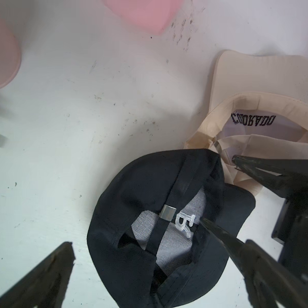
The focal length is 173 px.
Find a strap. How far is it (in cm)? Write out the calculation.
Location: (181, 184)
Endpoints: (152, 254), (196, 157)
Size in pixels = sqrt((196 - 152)^2 + (254 - 157)^2) = 107 px
Actual size ≈ 13.0 cm
Distance = focal length * actual size / size in pixels = 173 * 13.0 / 107 = 21.0 cm
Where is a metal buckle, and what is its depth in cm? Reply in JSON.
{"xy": [167, 213], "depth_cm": 21.2}
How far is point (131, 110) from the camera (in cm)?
25.2
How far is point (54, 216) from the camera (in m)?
0.222
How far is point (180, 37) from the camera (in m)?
0.276
